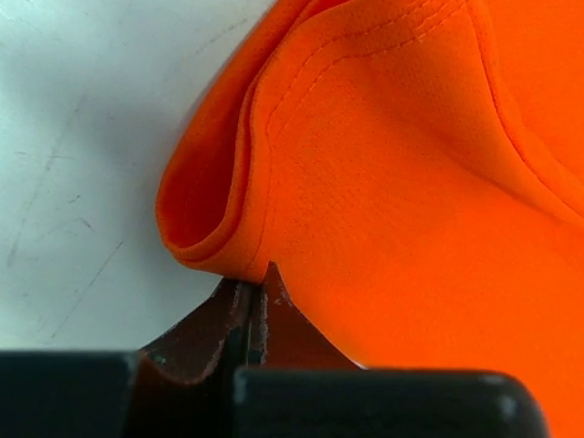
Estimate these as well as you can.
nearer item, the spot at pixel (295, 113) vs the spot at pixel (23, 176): the spot at pixel (23, 176)
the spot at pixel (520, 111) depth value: 17.0 centimeters
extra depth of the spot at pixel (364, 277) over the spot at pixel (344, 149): 2.9 centimeters
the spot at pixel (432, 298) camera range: 20.0 centimeters
